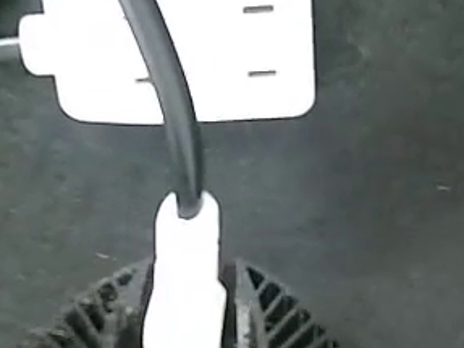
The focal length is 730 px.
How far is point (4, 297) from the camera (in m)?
0.177
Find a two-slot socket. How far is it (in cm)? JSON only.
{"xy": [210, 36], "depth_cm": 13.6}
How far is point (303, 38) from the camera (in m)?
0.137
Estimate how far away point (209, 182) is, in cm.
16.6
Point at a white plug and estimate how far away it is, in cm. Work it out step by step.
Position in the image: (181, 329)
Opposite edges: (143, 330), (221, 340)
Span in pixels = √((221 - 143)² + (340 - 330)²) = 79 px
Real span ≈ 1.3 cm
Distance from the camera = focal length · real span / span in pixels = 730 · 1.3 / 79 = 12.0 cm
